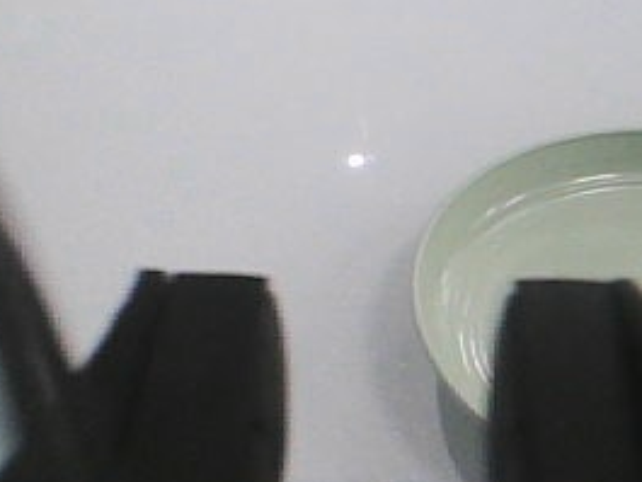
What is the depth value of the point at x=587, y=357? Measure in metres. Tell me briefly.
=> 0.103 meters, roughly.
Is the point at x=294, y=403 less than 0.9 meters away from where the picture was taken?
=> Yes.
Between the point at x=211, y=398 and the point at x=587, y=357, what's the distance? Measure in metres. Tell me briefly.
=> approx 0.032 meters
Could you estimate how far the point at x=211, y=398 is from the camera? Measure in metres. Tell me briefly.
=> Its depth is about 0.096 meters.
